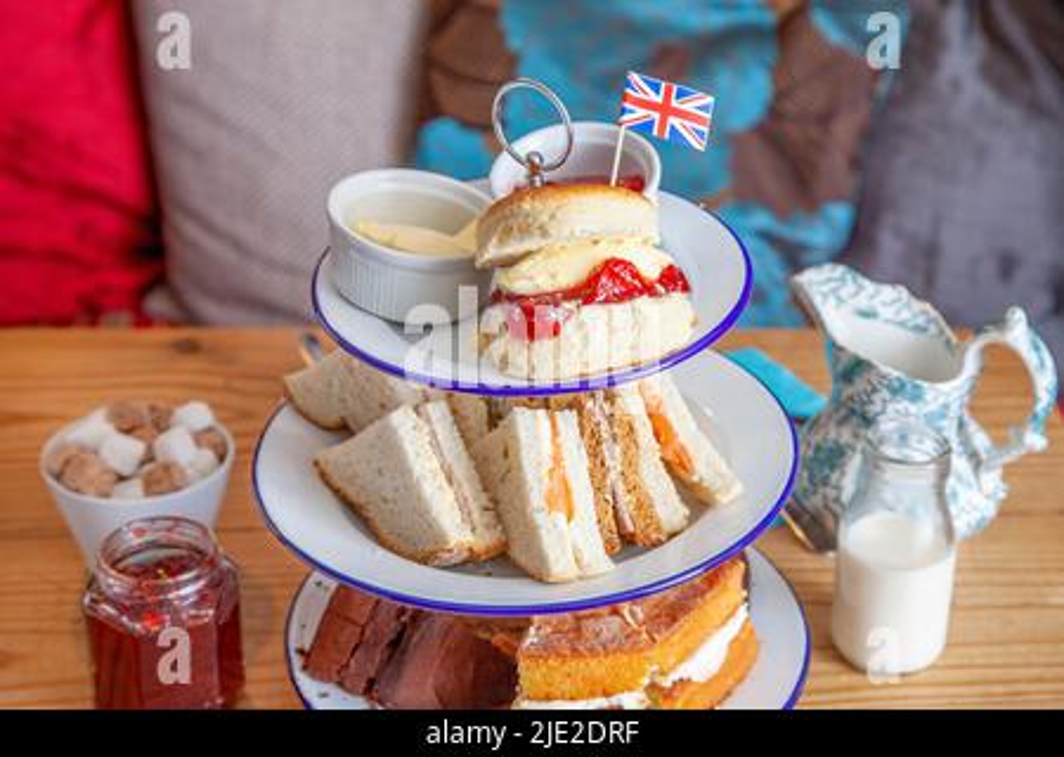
is the ceramic jug at (906,386) closer than 540 millimeters to the camera -> no
Please tell me the depth of the middle tier plate at (500,580) as seen from the camera. A rough figure will do. Reply in plain English. -> The depth is 1043 millimeters.
Tell me the distance from the camera to the glass milk bottle at (894,554). A rough figure will do. Reply in plain English. -> Its depth is about 1190 millimeters.
Roughly how far is the glass milk bottle at (894,554) from the middle tier plate at (500,580) in the actual scene? A rough figure will do. Reply in plain English. -> It comes to 244 millimeters.
